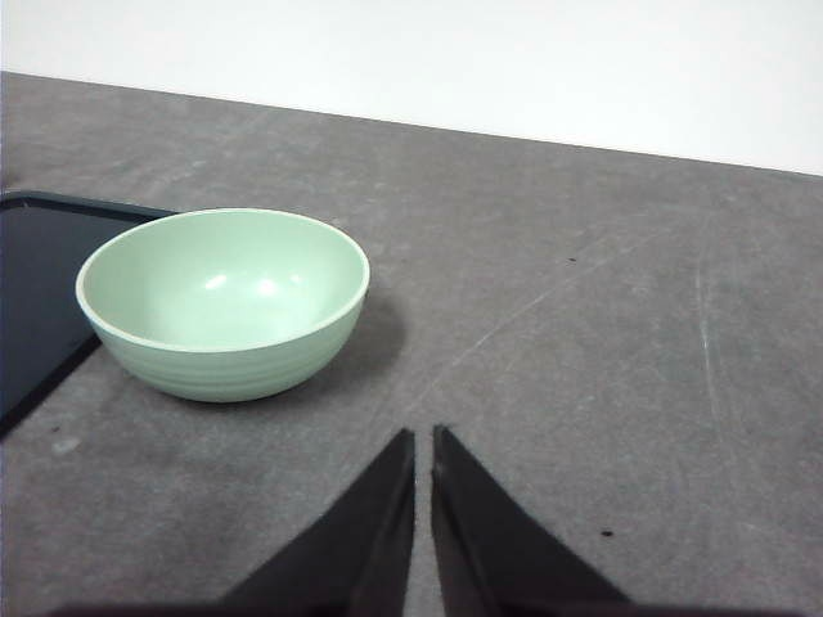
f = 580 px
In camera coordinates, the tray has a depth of 0.351 meters.
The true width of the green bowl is 0.122 meters.
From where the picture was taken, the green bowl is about 0.355 meters away.
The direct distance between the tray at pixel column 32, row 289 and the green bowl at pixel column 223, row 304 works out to 0.113 meters.
